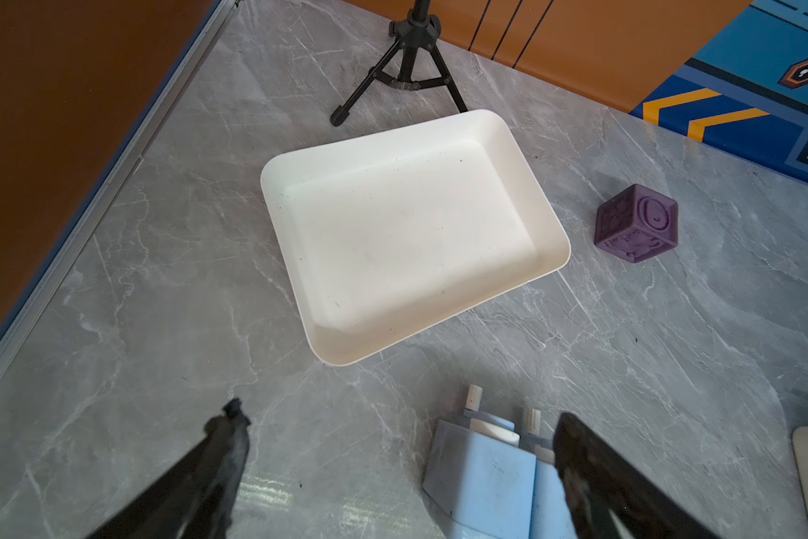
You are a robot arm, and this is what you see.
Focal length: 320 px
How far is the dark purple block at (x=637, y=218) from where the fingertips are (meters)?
~0.363 m
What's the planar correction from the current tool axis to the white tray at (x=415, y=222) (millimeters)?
Right by 11 mm; down by 40 mm
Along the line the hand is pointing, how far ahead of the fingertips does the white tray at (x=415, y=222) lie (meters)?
~0.257 m
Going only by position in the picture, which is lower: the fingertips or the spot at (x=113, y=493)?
The spot at (x=113, y=493)
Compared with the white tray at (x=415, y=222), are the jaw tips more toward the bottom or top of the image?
Bottom
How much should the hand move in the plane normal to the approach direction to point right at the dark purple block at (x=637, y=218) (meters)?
Right by 0.252 m; down by 0.035 m
